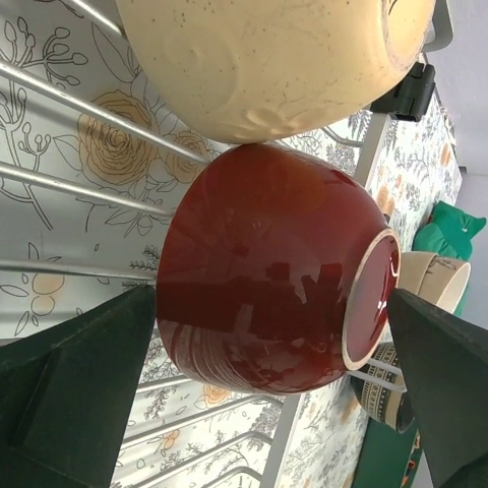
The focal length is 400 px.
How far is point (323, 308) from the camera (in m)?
0.134
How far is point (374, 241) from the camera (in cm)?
14.4
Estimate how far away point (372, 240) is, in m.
0.144
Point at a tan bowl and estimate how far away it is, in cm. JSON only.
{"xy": [271, 61], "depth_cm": 10.9}
